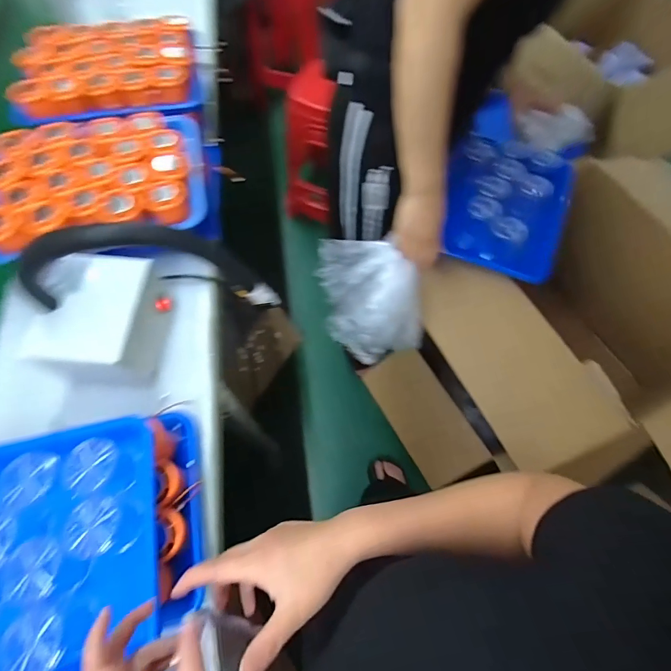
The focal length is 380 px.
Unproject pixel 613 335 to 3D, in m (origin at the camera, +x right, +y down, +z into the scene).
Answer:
(0.748, -0.001, 1.024)

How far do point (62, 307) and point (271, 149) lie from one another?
1.530 meters

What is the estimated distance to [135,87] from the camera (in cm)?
68.7

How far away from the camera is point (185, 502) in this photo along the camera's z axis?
483mm

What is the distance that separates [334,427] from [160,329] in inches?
32.93

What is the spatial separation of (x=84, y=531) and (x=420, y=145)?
0.638 m

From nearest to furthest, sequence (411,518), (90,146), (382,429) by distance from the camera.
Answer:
(411,518) → (90,146) → (382,429)

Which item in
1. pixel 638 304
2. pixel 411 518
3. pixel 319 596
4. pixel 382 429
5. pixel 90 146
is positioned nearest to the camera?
pixel 319 596

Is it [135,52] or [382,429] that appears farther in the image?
[382,429]

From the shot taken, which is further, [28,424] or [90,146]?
[90,146]

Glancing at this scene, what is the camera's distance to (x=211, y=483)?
0.526 m

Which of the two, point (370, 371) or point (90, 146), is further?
point (370, 371)

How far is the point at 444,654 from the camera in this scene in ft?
0.733

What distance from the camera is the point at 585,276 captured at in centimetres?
104.5

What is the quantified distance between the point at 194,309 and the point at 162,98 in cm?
42.0

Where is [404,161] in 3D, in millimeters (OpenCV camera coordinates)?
(105, -267, 584)

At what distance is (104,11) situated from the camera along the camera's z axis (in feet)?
3.029

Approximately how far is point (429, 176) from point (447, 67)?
137mm

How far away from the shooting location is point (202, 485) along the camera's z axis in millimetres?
508

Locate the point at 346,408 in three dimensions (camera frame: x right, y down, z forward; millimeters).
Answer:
(38, 251, 1312)

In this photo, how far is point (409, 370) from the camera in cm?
99.5

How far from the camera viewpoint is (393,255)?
25.99 inches

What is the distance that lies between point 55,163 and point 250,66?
1364mm
